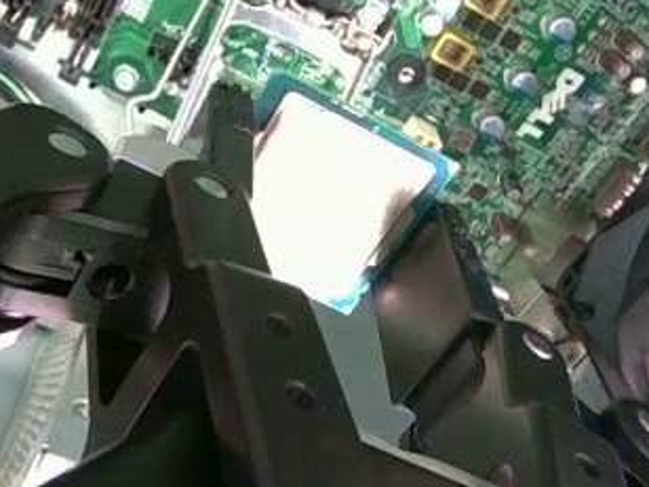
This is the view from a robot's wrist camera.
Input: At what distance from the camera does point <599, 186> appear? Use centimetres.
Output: 29 centimetres
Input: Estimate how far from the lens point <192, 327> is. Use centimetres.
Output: 9 centimetres
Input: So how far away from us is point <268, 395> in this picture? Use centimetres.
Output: 8 centimetres
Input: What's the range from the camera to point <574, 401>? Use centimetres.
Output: 11 centimetres
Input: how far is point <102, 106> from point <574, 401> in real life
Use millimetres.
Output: 204 millimetres
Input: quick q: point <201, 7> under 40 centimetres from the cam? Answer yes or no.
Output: yes
